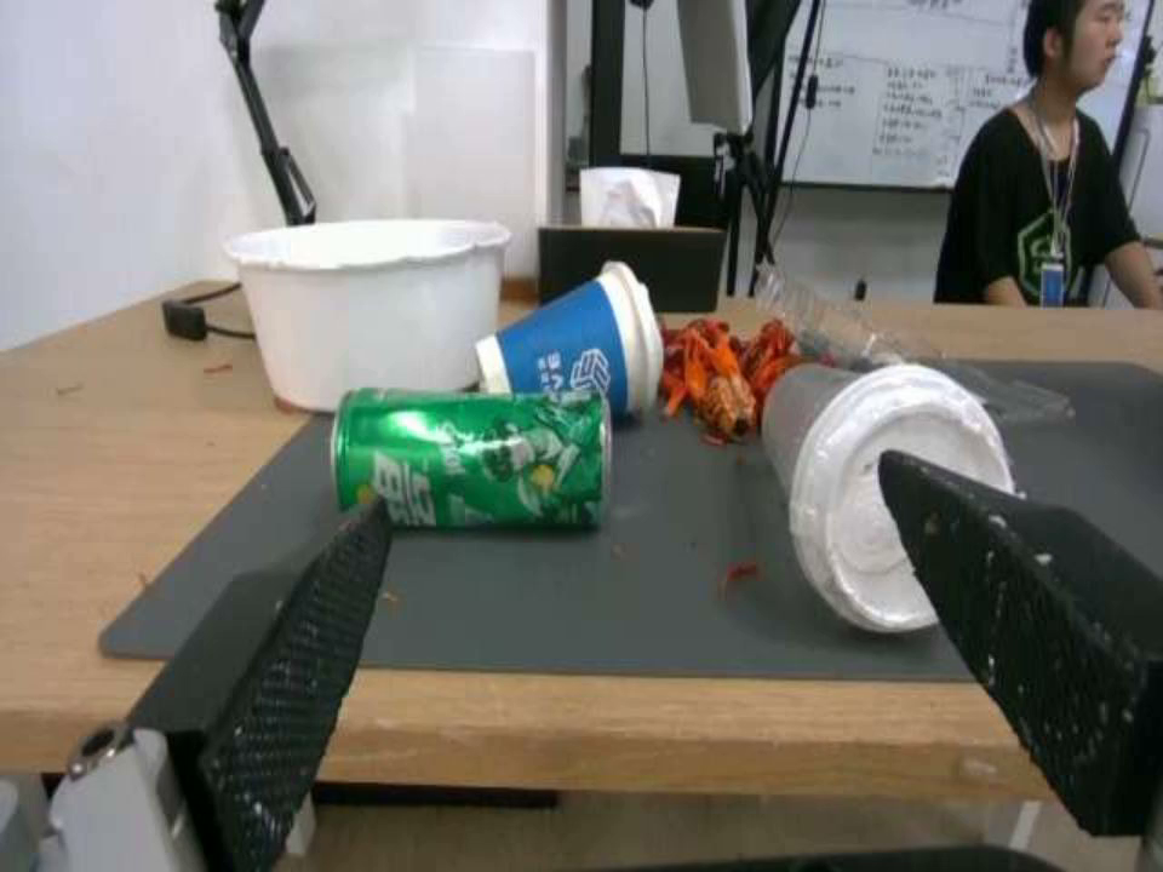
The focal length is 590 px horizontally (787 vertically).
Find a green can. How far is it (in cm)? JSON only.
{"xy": [450, 458], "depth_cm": 29.6}
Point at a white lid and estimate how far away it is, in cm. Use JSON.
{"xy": [906, 407], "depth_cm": 22.8}
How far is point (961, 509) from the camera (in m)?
0.10
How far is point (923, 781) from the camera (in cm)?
21.5
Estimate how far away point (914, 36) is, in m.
2.27
